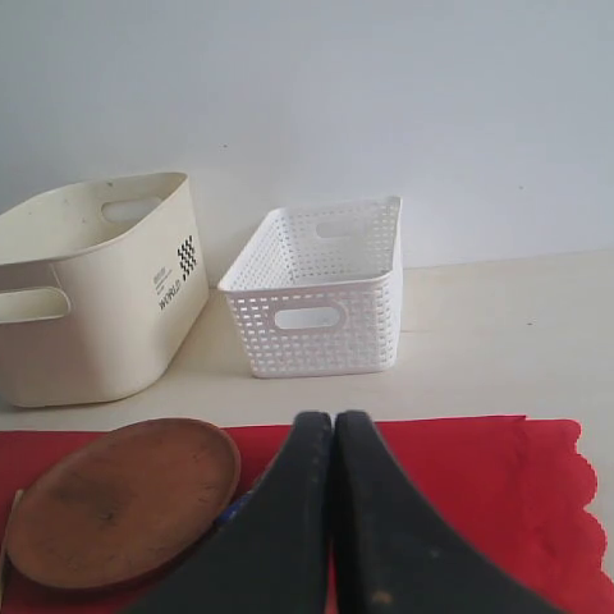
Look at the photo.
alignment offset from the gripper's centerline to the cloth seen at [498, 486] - right by 10.1 cm, then down by 17.0 cm
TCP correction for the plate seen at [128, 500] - left by 13.0 cm, then down by 20.7 cm
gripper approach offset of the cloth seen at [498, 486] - 20.7 cm
